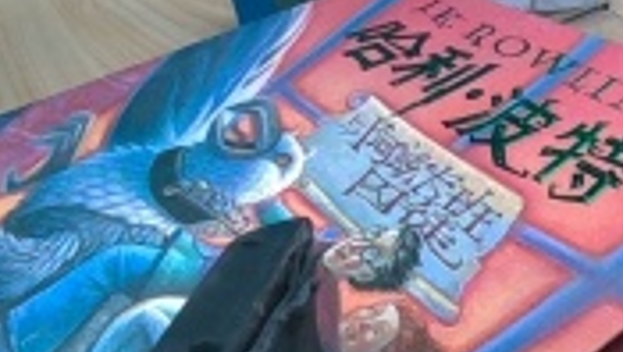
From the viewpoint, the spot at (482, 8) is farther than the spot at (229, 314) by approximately 152 mm.
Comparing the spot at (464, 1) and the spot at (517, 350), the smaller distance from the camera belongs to the spot at (517, 350).
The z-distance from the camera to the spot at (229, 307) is 82 mm.
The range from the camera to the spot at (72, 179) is 207 mm.
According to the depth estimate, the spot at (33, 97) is 373 mm from the camera.
